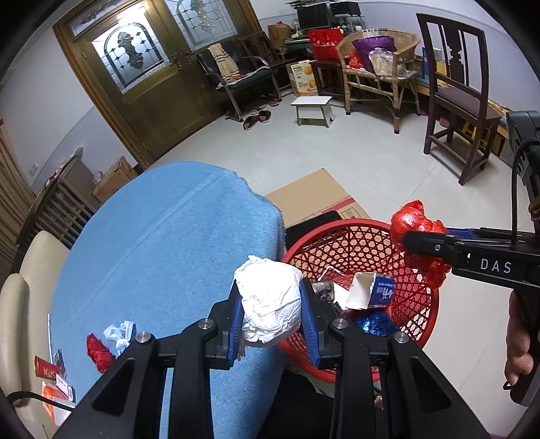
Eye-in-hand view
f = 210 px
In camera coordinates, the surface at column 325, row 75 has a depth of 1.51m.
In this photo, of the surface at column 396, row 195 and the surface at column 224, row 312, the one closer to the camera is the surface at column 224, row 312.
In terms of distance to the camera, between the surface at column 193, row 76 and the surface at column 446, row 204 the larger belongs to the surface at column 193, row 76.
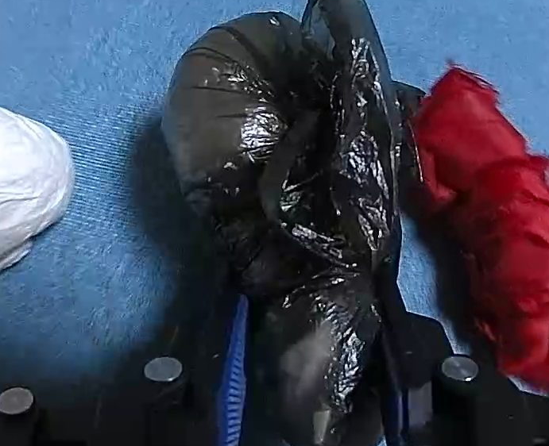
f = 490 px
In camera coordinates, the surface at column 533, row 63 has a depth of 0.21m.
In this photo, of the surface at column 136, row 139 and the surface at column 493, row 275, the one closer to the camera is the surface at column 493, row 275.
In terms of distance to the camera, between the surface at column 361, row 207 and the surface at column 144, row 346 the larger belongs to the surface at column 144, row 346.
